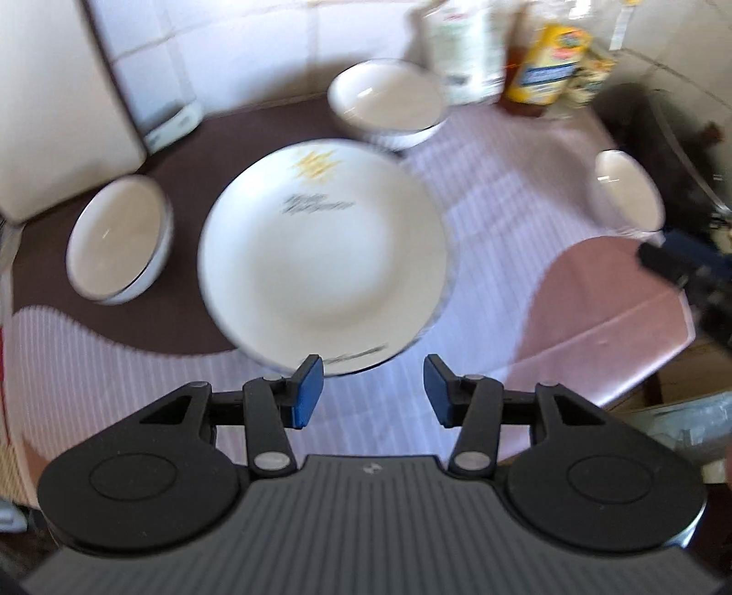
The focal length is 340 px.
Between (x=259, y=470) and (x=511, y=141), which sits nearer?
(x=259, y=470)

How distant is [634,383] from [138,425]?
0.438 m

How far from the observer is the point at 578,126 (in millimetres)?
411

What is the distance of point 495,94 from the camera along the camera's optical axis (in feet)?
1.221

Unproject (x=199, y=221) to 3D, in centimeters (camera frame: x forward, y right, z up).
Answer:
(30.6, -16.9, 6.2)

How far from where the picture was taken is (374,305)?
0.921 feet

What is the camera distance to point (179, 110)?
0.329 metres

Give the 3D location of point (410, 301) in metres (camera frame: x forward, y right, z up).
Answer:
(0.265, 0.032, -0.014)

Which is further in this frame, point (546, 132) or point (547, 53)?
point (546, 132)

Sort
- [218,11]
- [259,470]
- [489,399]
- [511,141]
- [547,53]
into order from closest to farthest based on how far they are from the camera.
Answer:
[259,470], [489,399], [218,11], [547,53], [511,141]

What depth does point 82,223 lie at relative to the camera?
0.239 metres

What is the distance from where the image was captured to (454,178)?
34.8 centimetres

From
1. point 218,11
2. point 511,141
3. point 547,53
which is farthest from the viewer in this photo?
point 511,141

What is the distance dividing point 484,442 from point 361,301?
22.2cm

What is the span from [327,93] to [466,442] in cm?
41.5

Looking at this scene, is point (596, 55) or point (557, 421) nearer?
point (557, 421)

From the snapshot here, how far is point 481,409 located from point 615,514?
0.151 feet

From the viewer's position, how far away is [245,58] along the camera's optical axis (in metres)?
0.297

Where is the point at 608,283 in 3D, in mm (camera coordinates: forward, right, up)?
(330, 281, 0)

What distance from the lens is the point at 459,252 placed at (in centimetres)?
32.1

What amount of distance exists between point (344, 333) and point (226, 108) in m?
0.310

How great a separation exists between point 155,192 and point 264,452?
277 mm

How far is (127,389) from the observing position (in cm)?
24.9
